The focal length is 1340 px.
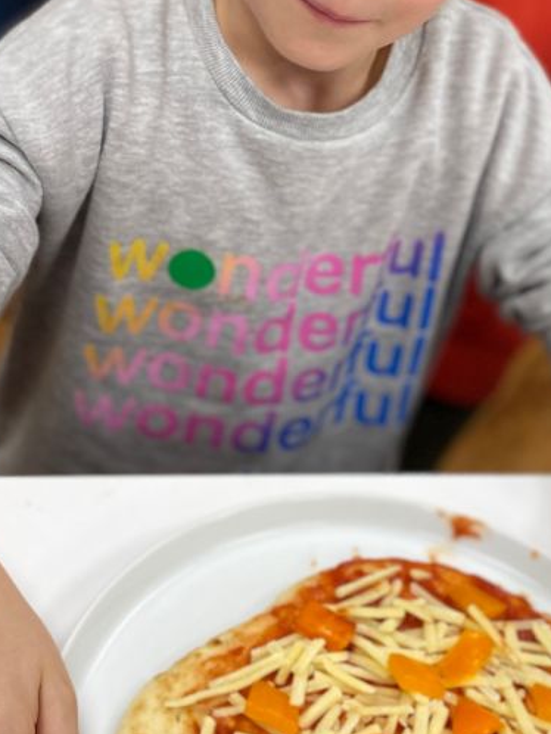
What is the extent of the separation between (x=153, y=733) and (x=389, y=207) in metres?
0.42

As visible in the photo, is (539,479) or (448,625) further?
(539,479)

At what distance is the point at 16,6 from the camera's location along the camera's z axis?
6.70 feet

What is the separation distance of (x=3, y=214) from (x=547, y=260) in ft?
1.39

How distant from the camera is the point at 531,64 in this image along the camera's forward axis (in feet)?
3.28

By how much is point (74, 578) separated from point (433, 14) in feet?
1.37

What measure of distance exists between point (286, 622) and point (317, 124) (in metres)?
0.33

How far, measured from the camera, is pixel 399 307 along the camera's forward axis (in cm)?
105

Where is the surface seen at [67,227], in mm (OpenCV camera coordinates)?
(-143, -96, 927)

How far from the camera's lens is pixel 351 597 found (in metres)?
0.81

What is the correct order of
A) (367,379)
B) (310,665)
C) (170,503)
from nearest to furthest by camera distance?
(310,665)
(170,503)
(367,379)

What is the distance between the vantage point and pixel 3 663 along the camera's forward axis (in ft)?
2.28

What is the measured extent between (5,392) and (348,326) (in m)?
0.29

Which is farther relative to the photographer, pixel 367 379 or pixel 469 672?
pixel 367 379

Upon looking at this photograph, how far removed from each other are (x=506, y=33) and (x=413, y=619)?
45 cm

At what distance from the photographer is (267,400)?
104 cm

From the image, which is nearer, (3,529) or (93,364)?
(3,529)

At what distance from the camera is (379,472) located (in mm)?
1159

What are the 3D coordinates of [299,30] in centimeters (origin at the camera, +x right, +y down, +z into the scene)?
(1, -20, 79)

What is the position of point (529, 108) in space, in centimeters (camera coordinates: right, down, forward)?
(19, -19, 99)

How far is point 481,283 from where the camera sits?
108 cm

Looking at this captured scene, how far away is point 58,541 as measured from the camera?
857 millimetres

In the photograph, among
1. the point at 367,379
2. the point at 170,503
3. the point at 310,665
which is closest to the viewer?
the point at 310,665
